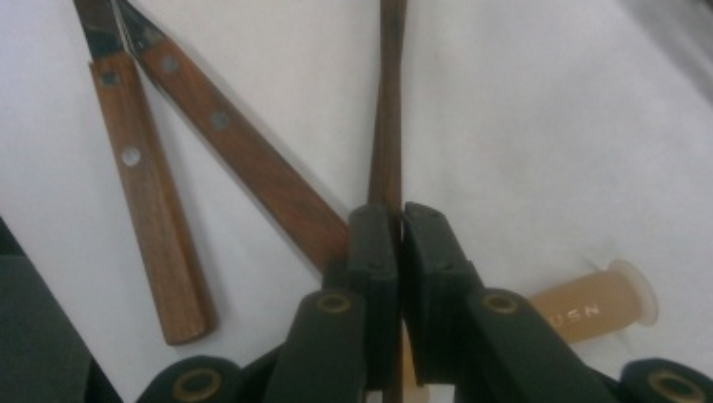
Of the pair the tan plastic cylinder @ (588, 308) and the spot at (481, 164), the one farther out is the spot at (481, 164).
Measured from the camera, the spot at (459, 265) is 2.9 in away.
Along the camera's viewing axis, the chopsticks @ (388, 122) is 5.5 in out.
